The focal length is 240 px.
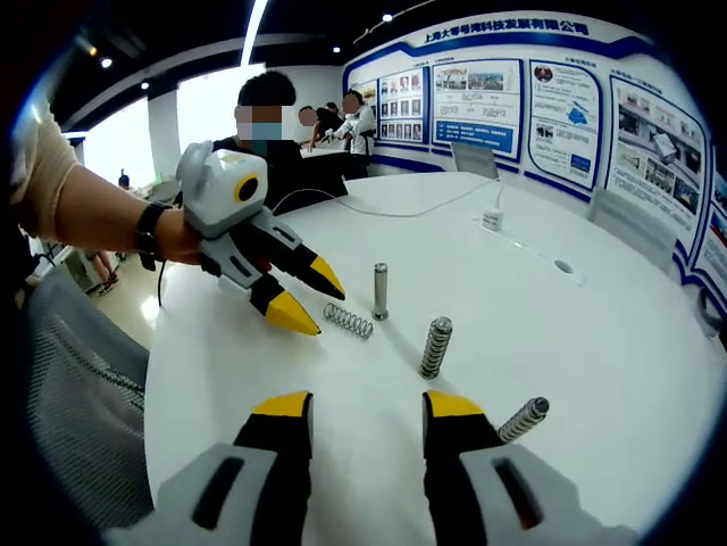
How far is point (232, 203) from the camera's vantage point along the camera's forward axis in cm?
16.6

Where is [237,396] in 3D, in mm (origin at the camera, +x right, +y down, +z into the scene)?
(-106, 94, 158)

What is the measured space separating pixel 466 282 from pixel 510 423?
19.5 centimetres

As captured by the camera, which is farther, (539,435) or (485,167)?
(485,167)

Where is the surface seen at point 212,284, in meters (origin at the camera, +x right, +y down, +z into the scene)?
(-0.220, 0.005, 0.287)

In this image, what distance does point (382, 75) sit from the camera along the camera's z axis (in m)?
2.623

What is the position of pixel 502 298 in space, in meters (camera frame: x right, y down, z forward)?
(0.161, 0.020, 0.254)

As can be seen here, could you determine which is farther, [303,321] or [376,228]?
[376,228]

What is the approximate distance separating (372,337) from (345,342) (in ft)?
0.081

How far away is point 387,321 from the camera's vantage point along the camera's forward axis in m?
0.232

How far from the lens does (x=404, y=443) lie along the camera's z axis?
0.437ft

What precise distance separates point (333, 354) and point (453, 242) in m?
0.275

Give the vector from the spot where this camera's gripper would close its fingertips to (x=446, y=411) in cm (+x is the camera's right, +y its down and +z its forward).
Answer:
(2.8, -0.9, -4.2)

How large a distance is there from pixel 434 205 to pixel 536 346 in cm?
42.3

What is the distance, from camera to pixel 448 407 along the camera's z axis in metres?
0.086

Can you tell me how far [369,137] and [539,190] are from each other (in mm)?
1826

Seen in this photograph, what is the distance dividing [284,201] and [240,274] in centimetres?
38.4

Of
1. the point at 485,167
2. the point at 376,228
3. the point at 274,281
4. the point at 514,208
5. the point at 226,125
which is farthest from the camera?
the point at 226,125

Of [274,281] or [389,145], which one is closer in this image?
[274,281]

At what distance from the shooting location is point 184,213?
16.5 cm

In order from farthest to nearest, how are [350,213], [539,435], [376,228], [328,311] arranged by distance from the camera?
[350,213] → [376,228] → [328,311] → [539,435]

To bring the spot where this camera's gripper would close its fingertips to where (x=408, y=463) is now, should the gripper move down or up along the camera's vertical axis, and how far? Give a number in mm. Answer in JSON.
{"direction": "down", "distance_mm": 56}

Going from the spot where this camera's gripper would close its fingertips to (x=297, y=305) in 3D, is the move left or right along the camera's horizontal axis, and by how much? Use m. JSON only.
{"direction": "left", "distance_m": 0.064}

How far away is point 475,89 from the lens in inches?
64.28

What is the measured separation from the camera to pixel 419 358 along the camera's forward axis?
19.4 cm

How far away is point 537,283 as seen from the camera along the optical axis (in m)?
0.276

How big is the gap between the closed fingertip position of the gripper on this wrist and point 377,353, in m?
0.075
